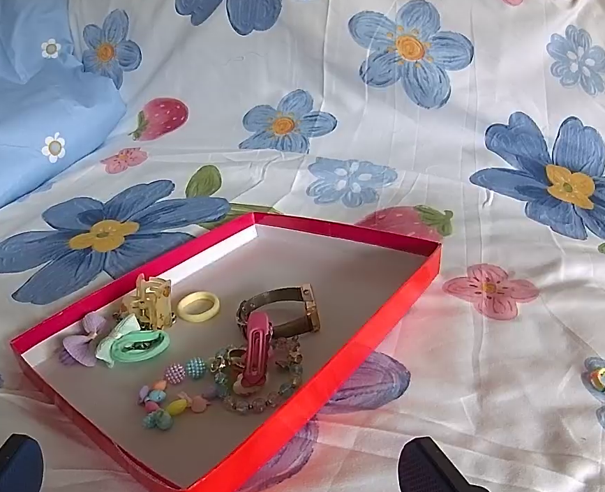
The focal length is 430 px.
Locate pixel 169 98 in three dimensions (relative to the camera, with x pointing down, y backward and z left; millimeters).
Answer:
(-276, -726, 229)

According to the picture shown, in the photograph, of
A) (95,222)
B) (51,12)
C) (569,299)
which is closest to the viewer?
(569,299)

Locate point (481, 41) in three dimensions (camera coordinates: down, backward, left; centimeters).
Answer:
(-30.9, -55.4, -27.7)

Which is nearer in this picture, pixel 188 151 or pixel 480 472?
pixel 480 472

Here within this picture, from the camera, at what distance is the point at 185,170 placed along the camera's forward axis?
1.980ft

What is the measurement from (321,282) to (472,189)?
0.274 metres

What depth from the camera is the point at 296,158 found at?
0.581 meters

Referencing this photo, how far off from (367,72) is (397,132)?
98 mm

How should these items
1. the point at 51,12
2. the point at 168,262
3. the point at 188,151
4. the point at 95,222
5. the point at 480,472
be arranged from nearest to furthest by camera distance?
the point at 480,472 < the point at 168,262 < the point at 95,222 < the point at 188,151 < the point at 51,12

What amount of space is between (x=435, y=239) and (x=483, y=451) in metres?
0.248

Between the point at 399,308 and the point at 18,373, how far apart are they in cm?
27.5

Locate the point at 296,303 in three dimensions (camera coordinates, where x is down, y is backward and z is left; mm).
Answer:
(44, -329, 4)

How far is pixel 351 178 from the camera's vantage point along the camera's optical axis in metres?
0.548

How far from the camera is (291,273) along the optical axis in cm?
37.8

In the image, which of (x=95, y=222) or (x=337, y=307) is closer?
(x=337, y=307)

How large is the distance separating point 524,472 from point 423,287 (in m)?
0.172

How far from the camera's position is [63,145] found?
63.7 centimetres

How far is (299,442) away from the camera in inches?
7.93

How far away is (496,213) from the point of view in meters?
0.456

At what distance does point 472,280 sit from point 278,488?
0.252 m

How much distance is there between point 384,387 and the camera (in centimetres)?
23.8

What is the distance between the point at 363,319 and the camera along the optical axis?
303 millimetres

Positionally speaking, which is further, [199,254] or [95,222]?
[95,222]
